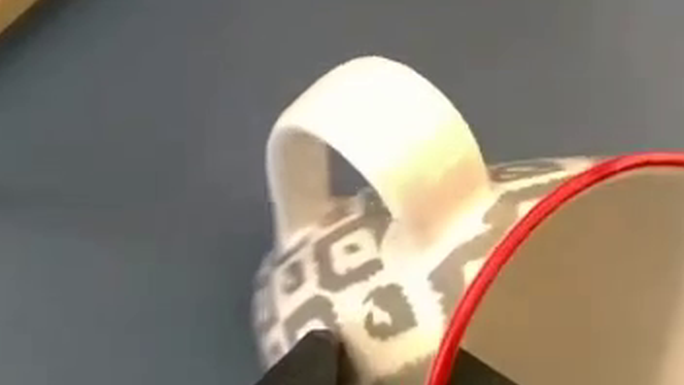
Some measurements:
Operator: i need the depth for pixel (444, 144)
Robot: 0.089 m
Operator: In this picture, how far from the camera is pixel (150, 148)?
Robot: 0.200 m
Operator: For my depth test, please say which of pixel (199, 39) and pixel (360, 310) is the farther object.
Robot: pixel (199, 39)
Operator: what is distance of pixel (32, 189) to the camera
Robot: 0.188 m
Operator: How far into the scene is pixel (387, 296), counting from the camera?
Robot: 0.092 m
